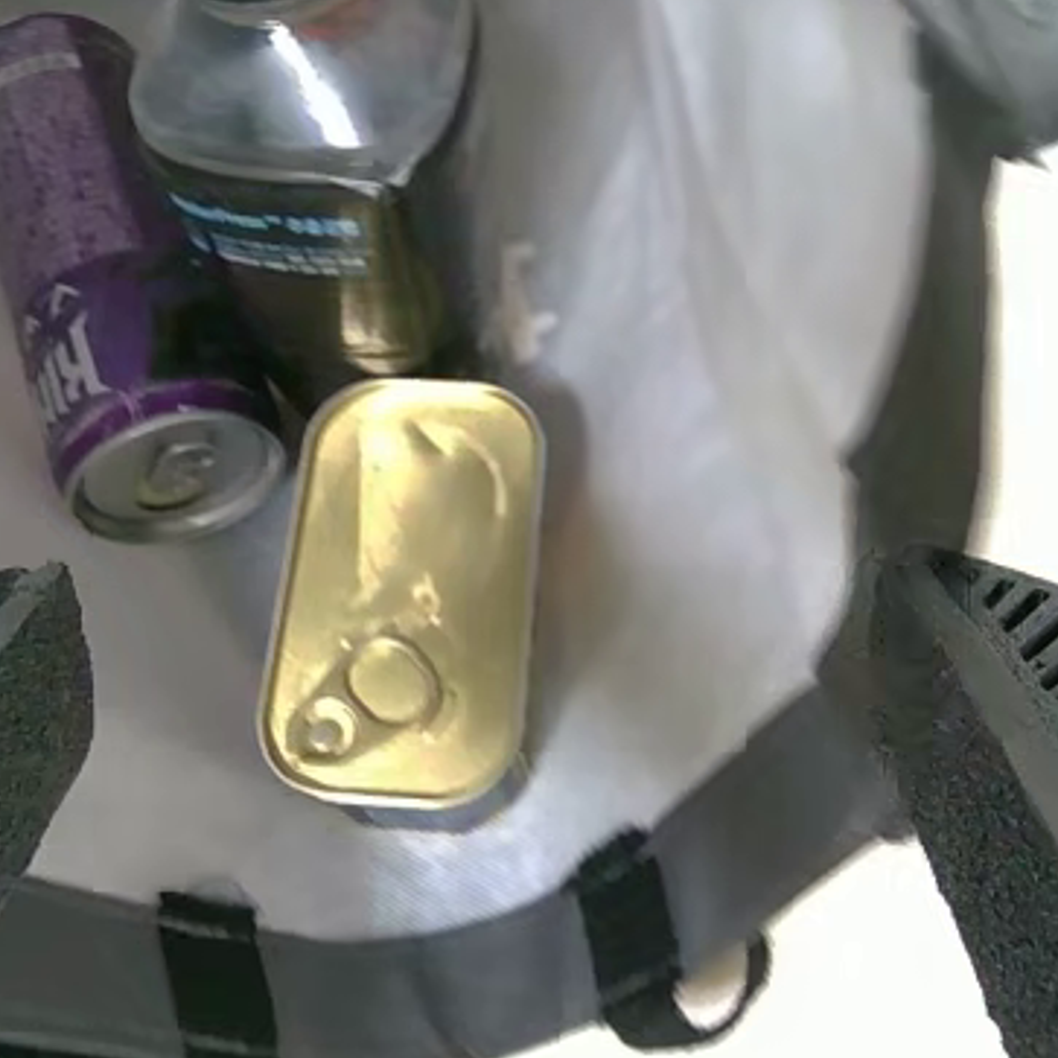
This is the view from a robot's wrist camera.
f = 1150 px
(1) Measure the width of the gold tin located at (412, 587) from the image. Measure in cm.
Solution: 5.5 cm.
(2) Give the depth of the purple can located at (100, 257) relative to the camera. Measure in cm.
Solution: 27.7 cm.
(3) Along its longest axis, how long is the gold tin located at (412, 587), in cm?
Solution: 9.6 cm.
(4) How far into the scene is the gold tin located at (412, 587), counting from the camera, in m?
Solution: 0.248 m.
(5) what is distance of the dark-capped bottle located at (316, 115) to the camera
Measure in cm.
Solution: 19.8 cm.
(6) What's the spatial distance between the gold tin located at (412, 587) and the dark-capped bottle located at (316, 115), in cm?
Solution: 9.9 cm.
